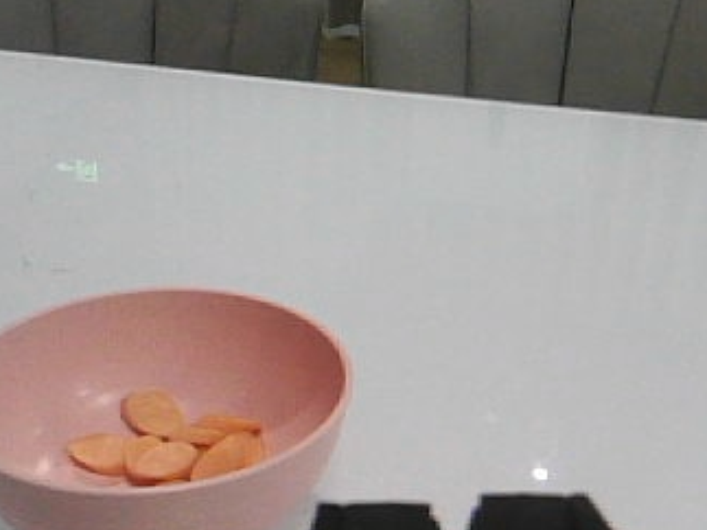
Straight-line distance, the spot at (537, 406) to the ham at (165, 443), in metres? 0.163
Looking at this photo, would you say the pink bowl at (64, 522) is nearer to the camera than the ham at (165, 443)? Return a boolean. true
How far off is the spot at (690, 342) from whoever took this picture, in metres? 0.533
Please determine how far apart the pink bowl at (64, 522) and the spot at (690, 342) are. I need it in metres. 0.331
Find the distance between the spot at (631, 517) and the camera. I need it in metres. 0.404
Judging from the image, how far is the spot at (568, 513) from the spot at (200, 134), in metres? 0.701
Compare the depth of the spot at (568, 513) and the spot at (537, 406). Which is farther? spot at (537, 406)
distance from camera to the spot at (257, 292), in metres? 0.567
